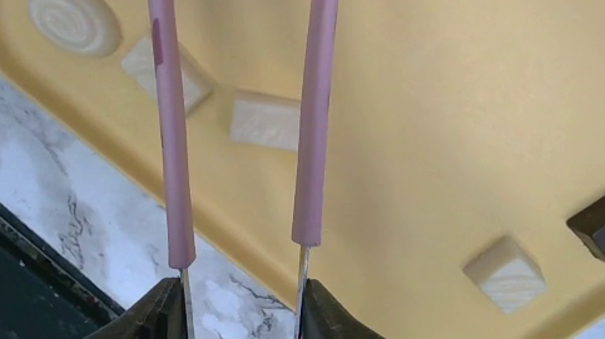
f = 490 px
the block seen at (504, 272) less than 0.26 meters from the end effector fingertips -> Yes.
Distance of the yellow tray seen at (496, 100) from the gripper fingertips? Tell me briefly. -> 0.139 meters.
